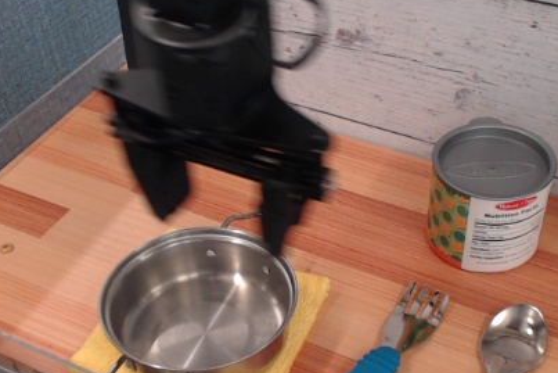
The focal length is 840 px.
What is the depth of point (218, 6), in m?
0.29
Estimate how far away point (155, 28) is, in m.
0.30
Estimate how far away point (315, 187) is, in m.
0.34
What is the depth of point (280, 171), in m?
0.33
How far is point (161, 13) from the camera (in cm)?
29.8
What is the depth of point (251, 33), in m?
0.32
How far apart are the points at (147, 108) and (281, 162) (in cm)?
5.9
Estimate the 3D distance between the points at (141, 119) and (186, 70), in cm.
4.9
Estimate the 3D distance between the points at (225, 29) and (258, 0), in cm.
3.3
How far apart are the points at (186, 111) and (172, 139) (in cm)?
2.9
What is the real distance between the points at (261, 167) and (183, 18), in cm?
7.2
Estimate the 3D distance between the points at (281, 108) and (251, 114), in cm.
1.2
